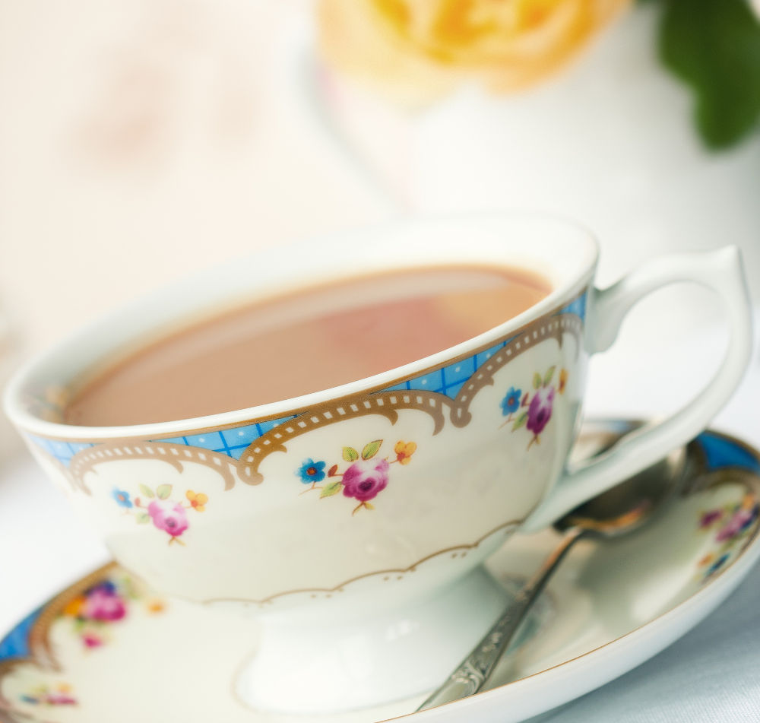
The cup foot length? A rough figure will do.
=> approximately 4 centimetres
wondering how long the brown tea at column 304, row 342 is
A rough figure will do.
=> approximately 8 centimetres
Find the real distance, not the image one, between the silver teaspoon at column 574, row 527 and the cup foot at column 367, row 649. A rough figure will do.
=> approximately 5 centimetres
